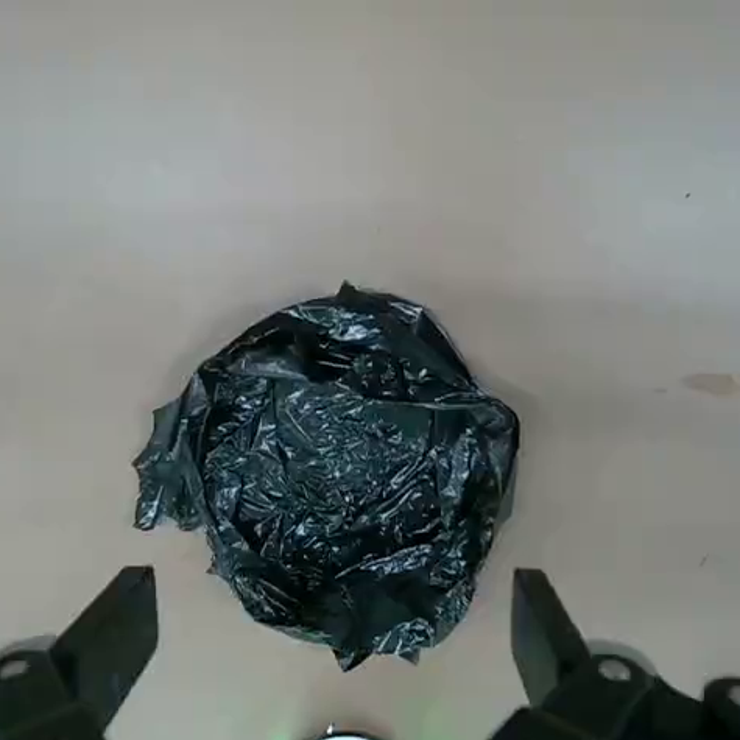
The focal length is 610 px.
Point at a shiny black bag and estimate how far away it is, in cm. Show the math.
Location: (338, 455)
Edges: (208, 360), (477, 573)
Apparent span = √((477 − 208)² + (573 − 360)²) = 343 px
Real span ≈ 34.0 cm
Distance = focal length × real span ÷ apparent span = 610 × 34.0 ÷ 343 = 60.5 cm
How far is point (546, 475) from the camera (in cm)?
64.5
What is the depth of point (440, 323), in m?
0.60
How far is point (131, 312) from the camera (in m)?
0.59
